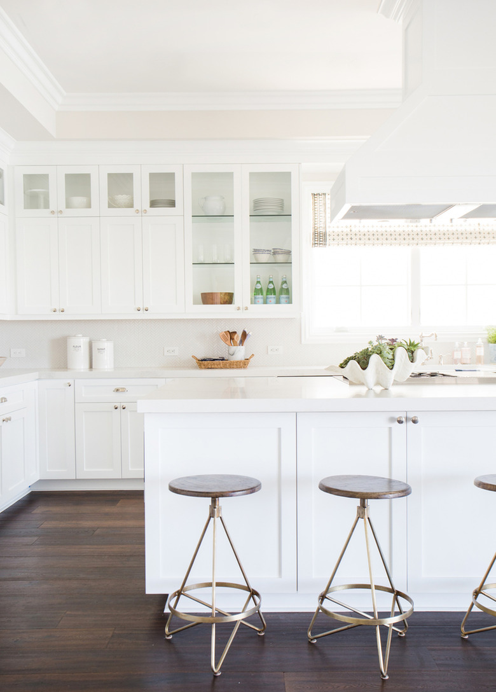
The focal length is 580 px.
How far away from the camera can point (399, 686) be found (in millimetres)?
1858

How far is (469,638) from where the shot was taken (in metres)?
2.18

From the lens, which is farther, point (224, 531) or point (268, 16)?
point (268, 16)

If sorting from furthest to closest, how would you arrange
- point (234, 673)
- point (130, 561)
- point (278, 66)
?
point (278, 66) > point (130, 561) > point (234, 673)

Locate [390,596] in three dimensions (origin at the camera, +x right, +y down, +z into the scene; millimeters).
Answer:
(573, 1005, 2350)

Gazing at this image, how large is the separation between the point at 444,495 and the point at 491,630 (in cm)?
52

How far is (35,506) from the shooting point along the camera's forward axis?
389cm

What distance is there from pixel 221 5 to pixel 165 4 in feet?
0.96

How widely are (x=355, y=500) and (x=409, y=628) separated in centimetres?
52

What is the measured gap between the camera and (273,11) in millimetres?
3164

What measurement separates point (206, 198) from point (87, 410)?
1.81 metres

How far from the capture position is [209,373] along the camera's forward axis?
4227mm

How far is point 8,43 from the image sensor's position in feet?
10.9

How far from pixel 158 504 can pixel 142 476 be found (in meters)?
1.92

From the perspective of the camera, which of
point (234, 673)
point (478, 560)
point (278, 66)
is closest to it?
point (234, 673)

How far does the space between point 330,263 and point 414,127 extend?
228cm

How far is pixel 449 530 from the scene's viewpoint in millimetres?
2342

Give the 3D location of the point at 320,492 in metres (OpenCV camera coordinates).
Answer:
(0.29, 0.59, 2.35)

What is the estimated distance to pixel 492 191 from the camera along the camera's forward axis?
275 centimetres

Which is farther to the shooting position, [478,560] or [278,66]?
[278,66]

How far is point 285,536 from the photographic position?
2338 mm

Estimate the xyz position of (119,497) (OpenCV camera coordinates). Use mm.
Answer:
(-900, 1061, 4109)
